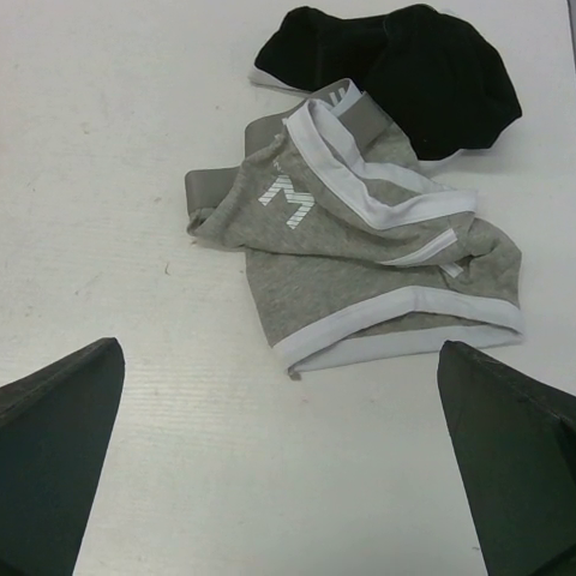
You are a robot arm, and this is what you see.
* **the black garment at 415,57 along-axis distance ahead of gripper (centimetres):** 28
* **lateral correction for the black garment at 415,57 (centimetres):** 9 right
